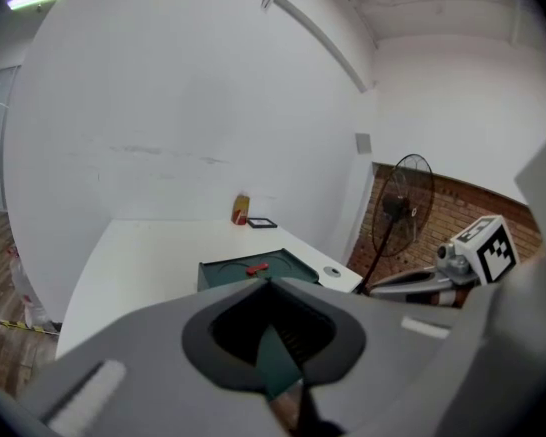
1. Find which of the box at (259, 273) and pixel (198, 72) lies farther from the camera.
pixel (198, 72)
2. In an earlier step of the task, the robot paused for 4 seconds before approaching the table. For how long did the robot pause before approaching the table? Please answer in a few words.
4 seconds
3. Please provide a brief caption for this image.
Wrist-camera view of a white table in a workspace
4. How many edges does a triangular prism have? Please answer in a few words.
Nine edges
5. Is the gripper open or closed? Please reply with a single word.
Open
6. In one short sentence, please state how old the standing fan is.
The age of the fan cannot be determined from the photo.
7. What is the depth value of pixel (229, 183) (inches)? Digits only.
26.9
